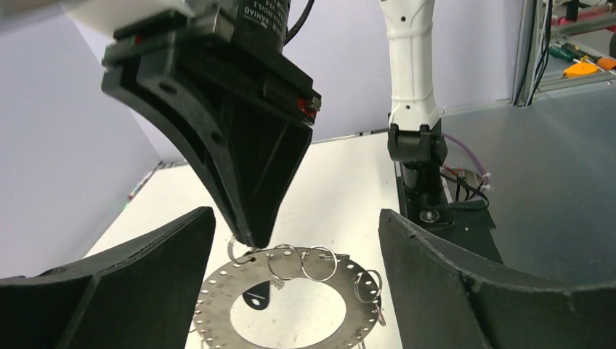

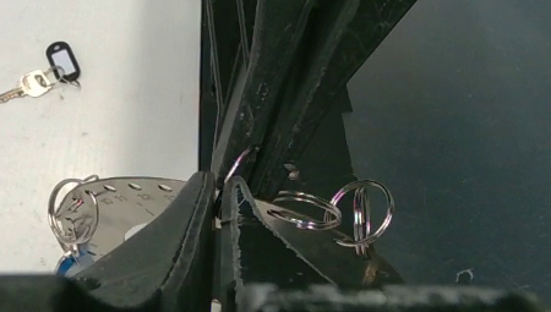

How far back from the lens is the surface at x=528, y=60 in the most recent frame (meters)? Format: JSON {"answer_m": 0.572}
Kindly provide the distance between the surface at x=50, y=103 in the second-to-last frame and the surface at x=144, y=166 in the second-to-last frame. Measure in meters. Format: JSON {"answer_m": 0.309}
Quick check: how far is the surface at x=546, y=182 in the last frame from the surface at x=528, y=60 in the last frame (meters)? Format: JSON {"answer_m": 0.156}
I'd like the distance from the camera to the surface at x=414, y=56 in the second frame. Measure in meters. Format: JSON {"answer_m": 0.544}
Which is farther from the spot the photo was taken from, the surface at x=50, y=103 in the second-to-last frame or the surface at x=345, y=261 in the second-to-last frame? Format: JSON {"answer": "surface at x=50, y=103 in the second-to-last frame"}
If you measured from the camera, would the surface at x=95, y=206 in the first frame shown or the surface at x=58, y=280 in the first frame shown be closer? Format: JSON {"answer": "surface at x=58, y=280 in the first frame shown"}
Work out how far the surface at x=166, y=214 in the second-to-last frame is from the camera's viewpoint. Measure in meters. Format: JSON {"answer_m": 0.760}
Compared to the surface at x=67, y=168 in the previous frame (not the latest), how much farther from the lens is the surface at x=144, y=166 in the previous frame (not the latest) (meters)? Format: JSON {"answer_m": 0.242}
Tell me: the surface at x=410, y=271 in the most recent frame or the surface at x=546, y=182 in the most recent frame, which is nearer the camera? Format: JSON {"answer": "surface at x=410, y=271 in the most recent frame"}
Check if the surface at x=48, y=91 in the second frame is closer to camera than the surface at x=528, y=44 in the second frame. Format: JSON {"answer": true}
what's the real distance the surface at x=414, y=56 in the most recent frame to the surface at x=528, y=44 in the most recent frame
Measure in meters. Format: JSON {"answer_m": 0.142}
